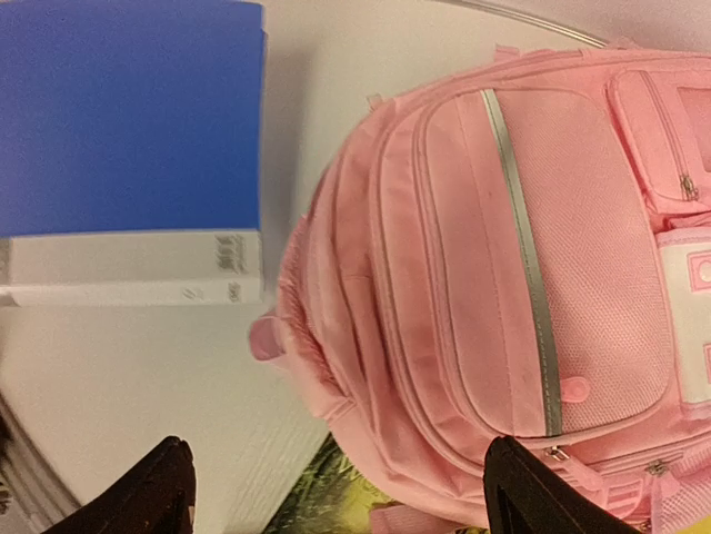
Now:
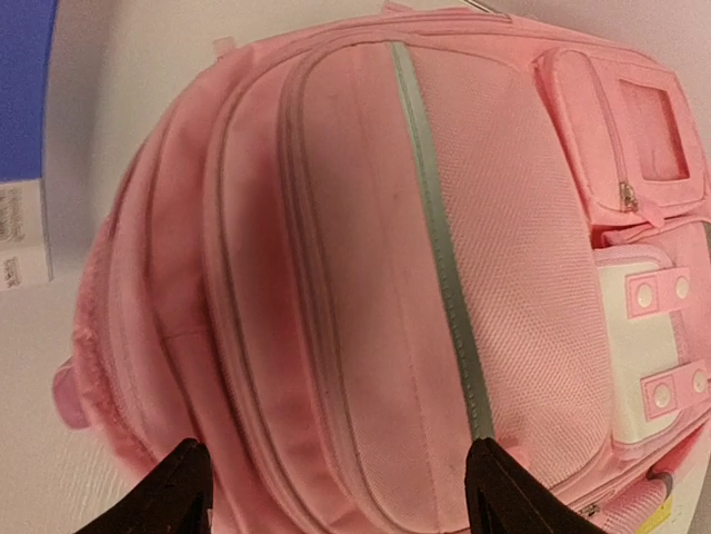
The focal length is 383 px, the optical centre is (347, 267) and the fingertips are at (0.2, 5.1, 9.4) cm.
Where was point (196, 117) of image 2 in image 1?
[360, 150]
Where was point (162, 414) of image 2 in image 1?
[336, 322]
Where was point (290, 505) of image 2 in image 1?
[411, 404]
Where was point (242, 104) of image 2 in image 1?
[390, 140]
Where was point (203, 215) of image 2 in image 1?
[368, 211]
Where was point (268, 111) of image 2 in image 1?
[406, 145]
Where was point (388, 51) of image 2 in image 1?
[481, 98]
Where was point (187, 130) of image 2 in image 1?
[355, 159]
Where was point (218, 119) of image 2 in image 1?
[375, 151]
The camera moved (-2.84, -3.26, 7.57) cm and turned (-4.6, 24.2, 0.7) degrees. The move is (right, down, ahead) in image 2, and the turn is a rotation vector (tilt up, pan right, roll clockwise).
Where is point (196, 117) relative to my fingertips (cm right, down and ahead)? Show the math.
Same point in image 1: (360, 150)
Lens distortion: too large to triangulate
Depth: about 14.6 cm
Right of the camera: about -6.4 cm
Down from the camera: about -6.4 cm
Offset = (right, down, depth) - fingertips = (-6.4, -6.4, 14.6) - (0.2, 5.1, 9.4) = (-6.6, -11.5, 5.2) cm
Would the fingertips close on that exact spot? no
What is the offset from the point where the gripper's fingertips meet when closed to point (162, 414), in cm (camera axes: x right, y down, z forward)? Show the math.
Same point in image 1: (336, 322)
Lens distortion: too large to triangulate
Depth: about 11.1 cm
Right of the camera: about -6.1 cm
Down from the camera: about 4.9 cm
Offset = (right, down, depth) - fingertips = (-6.1, 4.9, 11.1) - (0.2, 5.1, 9.4) = (-6.3, -0.2, 1.7) cm
Would the fingertips close on that exact spot? no
